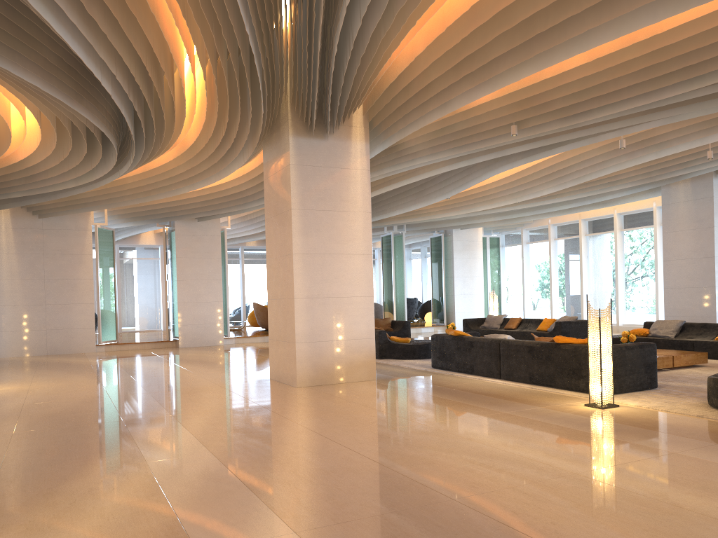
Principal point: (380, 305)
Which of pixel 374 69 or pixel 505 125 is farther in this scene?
pixel 505 125

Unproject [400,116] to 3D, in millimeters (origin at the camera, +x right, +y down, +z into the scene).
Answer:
(266, -2570, 8482)

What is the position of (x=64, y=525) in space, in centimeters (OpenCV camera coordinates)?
(-177, 124, 349)

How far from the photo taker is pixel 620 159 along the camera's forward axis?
1144 centimetres

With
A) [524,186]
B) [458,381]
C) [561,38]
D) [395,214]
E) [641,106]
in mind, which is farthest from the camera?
[395,214]

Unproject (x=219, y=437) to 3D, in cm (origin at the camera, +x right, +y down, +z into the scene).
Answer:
(-146, 120, 564)

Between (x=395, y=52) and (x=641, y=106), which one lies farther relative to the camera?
(x=641, y=106)

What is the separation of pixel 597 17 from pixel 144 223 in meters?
14.9

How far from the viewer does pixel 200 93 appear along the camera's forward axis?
957 cm

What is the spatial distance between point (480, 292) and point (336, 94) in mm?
14781

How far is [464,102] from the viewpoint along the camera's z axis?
24.4 ft

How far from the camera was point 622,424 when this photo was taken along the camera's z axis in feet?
18.7

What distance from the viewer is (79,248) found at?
1634 centimetres

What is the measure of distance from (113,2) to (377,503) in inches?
187

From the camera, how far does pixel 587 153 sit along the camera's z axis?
11790mm

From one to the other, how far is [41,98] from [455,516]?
728cm

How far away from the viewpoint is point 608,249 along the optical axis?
61.6 feet

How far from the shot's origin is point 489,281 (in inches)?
894

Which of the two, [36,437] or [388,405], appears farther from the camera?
[388,405]

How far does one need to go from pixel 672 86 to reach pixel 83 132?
25.9 ft

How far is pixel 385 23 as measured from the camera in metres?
5.91

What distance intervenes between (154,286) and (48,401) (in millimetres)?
16790

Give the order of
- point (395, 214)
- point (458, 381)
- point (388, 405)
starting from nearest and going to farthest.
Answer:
point (388, 405) < point (458, 381) < point (395, 214)
